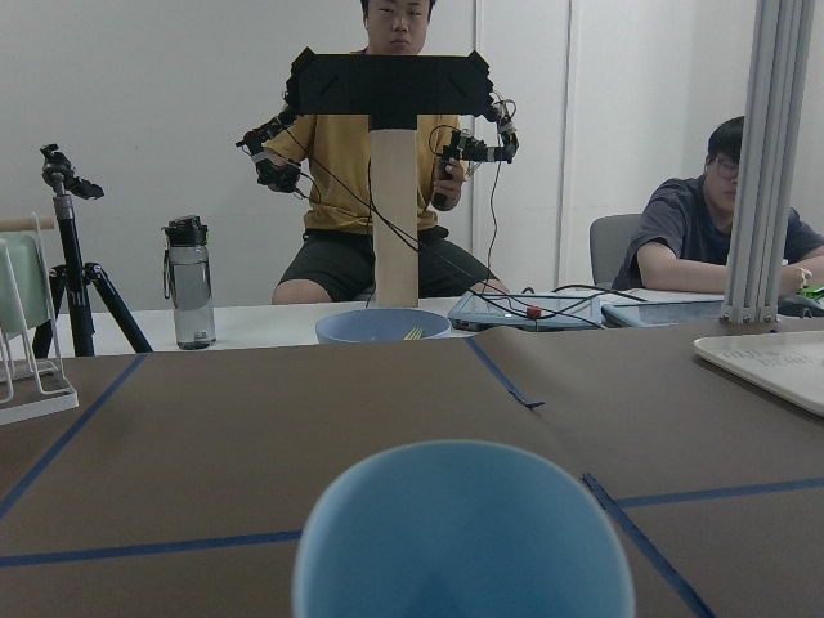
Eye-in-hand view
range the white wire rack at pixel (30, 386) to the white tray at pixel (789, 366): 79 cm
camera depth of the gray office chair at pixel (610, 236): 212 cm
